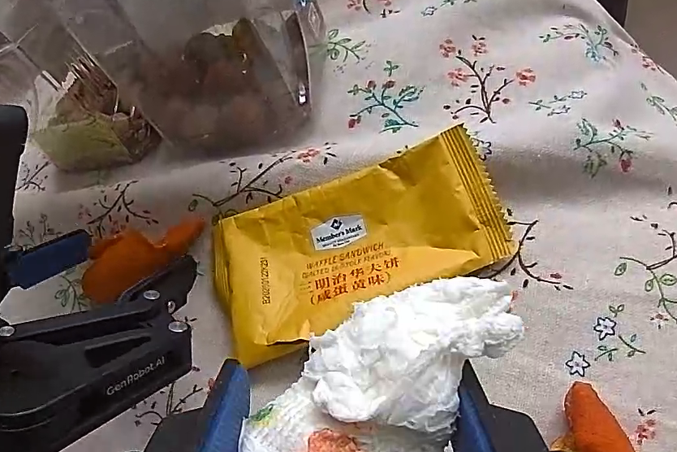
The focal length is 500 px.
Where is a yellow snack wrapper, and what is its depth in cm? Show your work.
Position in the image: (422, 215)
Edges: (220, 300), (495, 189)
Span in the image = √((495 - 220)² + (300 - 189)²) = 297 px
Real span ≈ 12.4 cm
Depth = focal length × real span / span in the image = 500 × 12.4 / 297 = 20.9 cm
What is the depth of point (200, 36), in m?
0.195
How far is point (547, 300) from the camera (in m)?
0.186
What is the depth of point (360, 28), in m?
0.275
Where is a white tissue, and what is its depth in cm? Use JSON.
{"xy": [364, 423], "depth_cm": 9.8}
